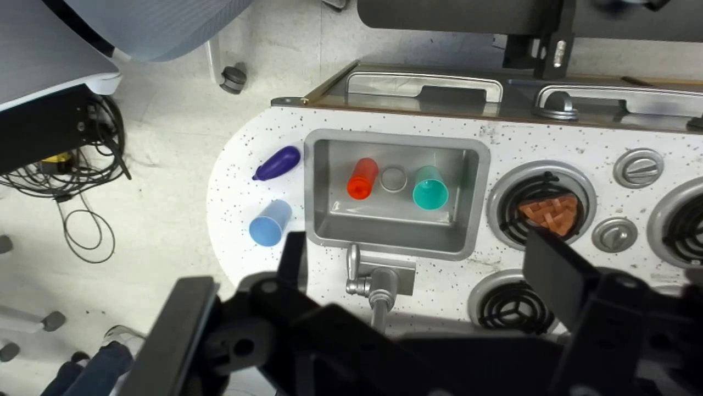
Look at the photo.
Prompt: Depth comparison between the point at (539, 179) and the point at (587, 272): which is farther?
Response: the point at (539, 179)

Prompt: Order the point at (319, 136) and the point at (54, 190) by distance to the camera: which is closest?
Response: the point at (319, 136)

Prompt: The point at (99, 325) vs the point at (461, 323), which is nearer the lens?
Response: the point at (461, 323)

